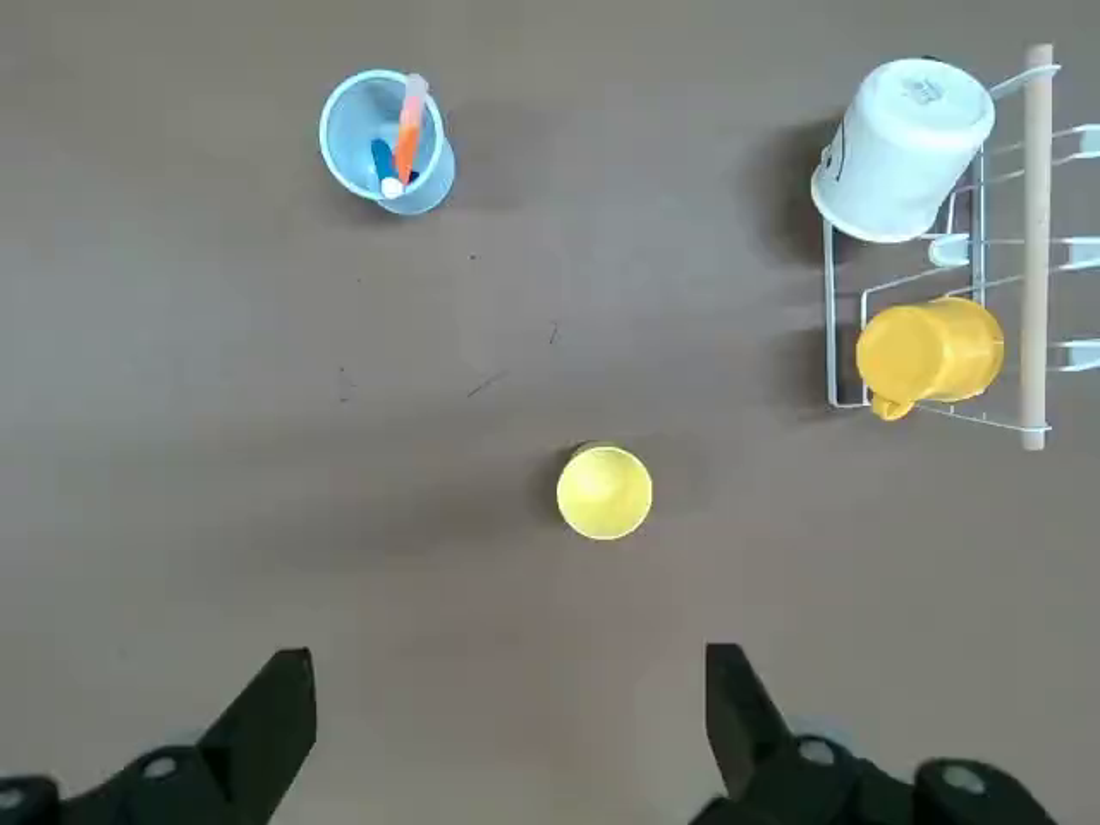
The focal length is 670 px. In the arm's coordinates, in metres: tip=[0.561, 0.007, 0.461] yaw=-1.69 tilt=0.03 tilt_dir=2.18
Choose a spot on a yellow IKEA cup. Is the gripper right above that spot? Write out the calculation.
Yellow IKEA cup: pixel (937, 351)
Spot straight below the gripper: (555, 408)
Offset right in the picture ~ 0.254 m
Offset up in the picture ~ 0.055 m
Picture right, in the arm's axes = (cos(yaw), sin(yaw)) = (cos(-1.69), sin(-1.69)) = (-0.119, -0.993)
Picture up, in the arm's axes = (-sin(yaw), cos(yaw)) = (0.993, -0.119)
Move = offset right * picture right + offset up * picture up = 0.254 * (-0.119, -0.993) + 0.055 * (0.993, -0.119) = (0.024, -0.259) m
Goal = tip + move = (0.561, 0.007) + (0.024, -0.259) = (0.585, -0.252) m
Distance to move = sqrt(0.024**2 + (-0.259)**2) = 0.260 m
Lined up (within 0.02 m)? 0.260 >= 0.02, so no
